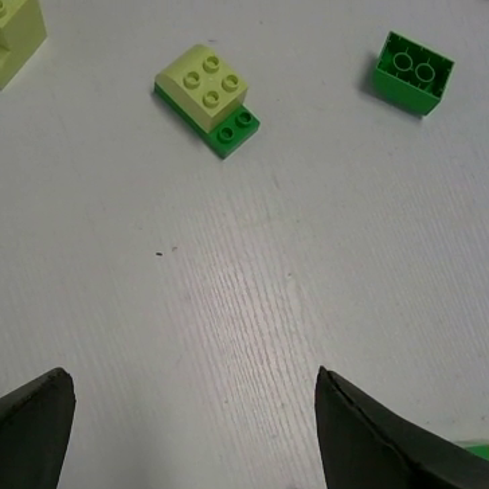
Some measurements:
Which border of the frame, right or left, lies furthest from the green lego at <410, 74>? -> Left
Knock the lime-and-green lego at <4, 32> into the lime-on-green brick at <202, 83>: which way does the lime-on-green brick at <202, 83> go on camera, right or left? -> Right
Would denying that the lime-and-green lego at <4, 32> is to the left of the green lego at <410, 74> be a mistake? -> Yes
